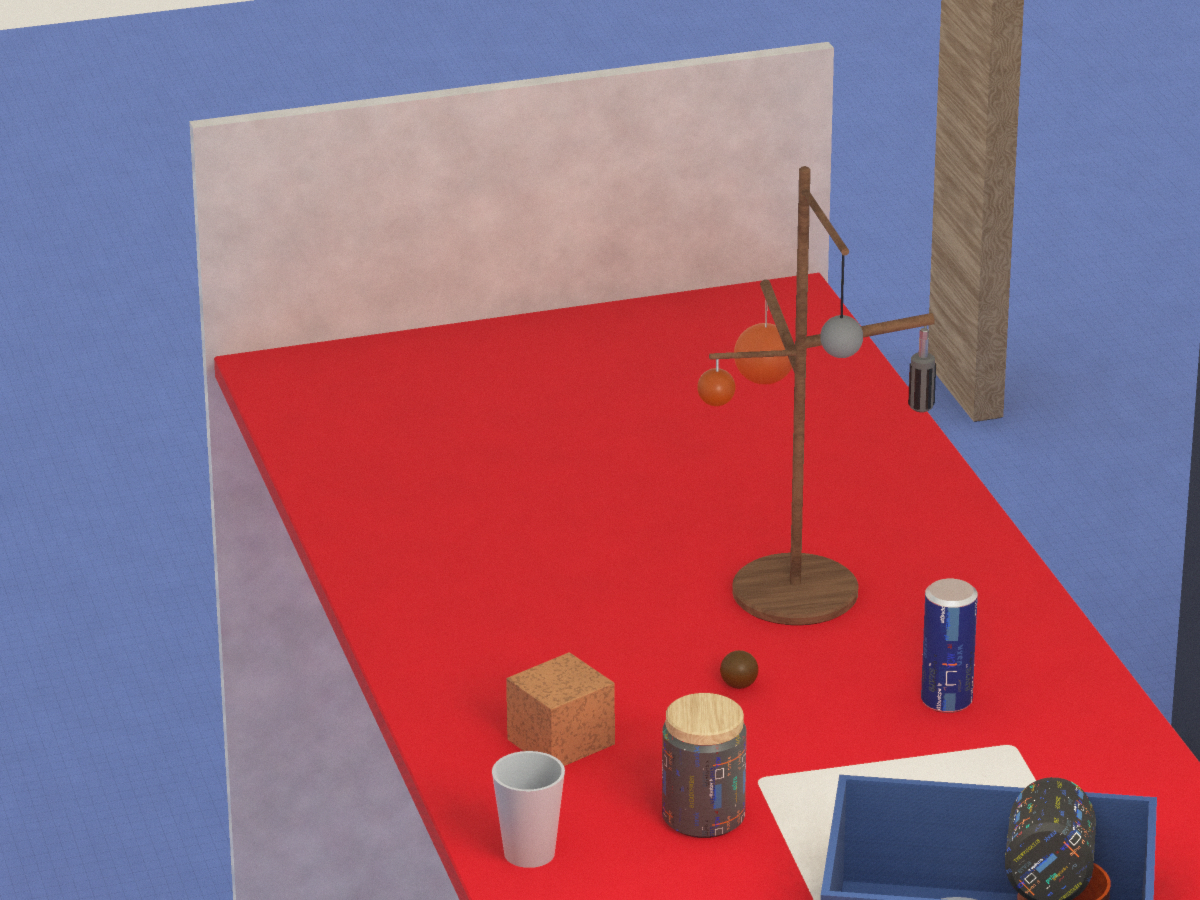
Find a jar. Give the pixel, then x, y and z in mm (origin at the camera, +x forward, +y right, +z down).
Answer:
(704, 765), at (4020, 101, 305)

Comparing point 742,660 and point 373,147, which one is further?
point 373,147

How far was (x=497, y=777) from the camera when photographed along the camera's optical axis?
401.1 cm

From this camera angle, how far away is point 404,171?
4.919 meters

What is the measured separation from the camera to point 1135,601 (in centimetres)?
623.1

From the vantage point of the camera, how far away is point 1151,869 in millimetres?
3809

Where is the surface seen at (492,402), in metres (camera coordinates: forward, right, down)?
(4.857, -0.126, -0.056)

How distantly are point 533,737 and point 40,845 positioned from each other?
1.669 m

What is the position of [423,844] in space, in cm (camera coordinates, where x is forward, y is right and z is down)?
(538.4, -22.9, 51.1)

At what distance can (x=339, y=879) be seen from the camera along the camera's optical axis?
537.2cm

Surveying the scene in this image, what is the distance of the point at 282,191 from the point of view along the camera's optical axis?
488.5 cm

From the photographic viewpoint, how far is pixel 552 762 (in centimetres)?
402.1

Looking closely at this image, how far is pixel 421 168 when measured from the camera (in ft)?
16.154

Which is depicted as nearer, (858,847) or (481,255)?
(858,847)

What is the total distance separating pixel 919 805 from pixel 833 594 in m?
0.536

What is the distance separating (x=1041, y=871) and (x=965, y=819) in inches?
7.15

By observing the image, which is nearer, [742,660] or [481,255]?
[742,660]

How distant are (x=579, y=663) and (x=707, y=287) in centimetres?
100.7
